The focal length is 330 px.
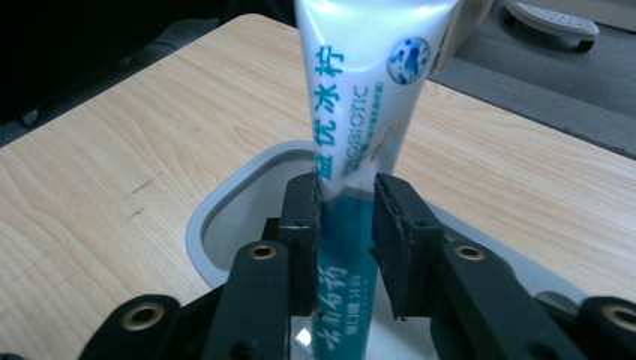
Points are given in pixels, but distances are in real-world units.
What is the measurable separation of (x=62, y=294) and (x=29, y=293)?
23 mm

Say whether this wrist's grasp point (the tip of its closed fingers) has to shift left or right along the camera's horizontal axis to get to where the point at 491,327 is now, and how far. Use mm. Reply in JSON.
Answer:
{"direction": "right", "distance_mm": 18}

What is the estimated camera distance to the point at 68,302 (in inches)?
8.63

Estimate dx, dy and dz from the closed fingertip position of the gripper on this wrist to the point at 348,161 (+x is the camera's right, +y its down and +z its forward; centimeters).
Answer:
(-0.1, -1.1, -2.7)

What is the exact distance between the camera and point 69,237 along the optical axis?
24.9 centimetres

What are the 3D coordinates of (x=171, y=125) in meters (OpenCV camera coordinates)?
(-0.144, -0.054, 0.322)

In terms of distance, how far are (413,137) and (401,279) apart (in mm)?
252

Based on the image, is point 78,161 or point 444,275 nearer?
point 444,275

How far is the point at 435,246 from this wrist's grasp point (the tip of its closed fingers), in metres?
0.045

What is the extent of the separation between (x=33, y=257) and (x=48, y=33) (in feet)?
3.915

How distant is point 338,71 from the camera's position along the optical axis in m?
0.072

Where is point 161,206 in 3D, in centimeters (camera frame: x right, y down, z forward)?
(-12.7, 2.2, 26.5)

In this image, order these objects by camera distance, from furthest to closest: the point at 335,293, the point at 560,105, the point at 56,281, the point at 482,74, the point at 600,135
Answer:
the point at 482,74, the point at 560,105, the point at 600,135, the point at 56,281, the point at 335,293

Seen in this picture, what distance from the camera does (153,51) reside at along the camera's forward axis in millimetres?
1400

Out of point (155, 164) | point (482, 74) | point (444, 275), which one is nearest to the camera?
point (444, 275)

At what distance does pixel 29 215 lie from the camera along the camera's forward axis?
262 mm

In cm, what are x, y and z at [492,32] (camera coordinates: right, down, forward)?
(80.9, -68.1, 149.4)

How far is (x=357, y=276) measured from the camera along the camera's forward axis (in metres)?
0.101

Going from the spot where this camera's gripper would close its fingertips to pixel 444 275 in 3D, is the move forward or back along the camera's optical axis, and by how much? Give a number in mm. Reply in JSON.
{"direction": "back", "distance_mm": 48}

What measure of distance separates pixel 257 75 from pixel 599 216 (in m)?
0.344

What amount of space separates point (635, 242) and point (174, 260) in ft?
1.114

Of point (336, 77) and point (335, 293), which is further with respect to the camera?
point (335, 293)

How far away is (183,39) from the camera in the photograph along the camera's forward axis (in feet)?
4.653

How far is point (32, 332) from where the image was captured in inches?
8.21

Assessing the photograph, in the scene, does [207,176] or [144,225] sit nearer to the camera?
[144,225]

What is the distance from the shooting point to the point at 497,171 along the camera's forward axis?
28.3 cm

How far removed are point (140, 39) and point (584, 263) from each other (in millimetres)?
1550
